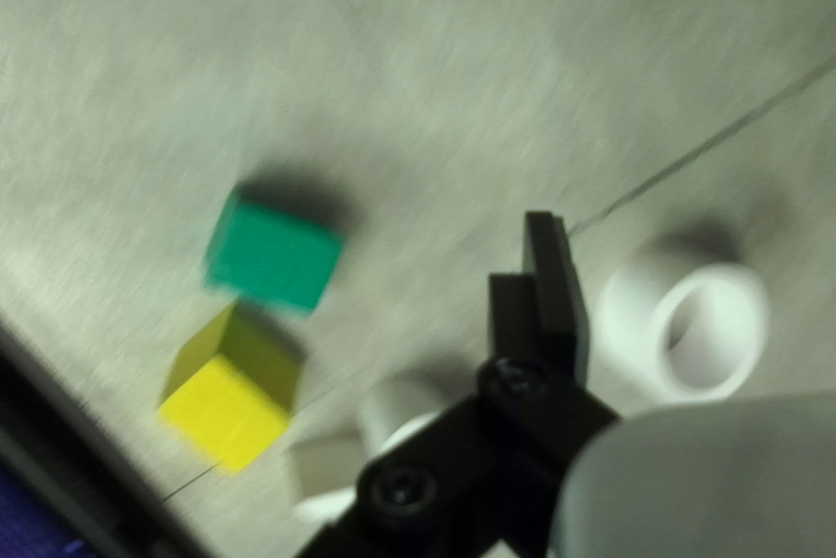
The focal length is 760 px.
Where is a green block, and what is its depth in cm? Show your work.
Location: (274, 254)
Opposite edges: (213, 235), (327, 282)
Apparent size = sqrt((327 - 213)^2 + (282 - 235)^2) = 123 px
True size ≈ 4.4 cm
Depth = focal length * true size / apparent size = 760 * 4.4 / 123 = 27.2 cm
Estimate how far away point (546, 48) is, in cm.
32.1
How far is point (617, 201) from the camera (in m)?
0.349
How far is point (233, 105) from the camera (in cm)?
28.7
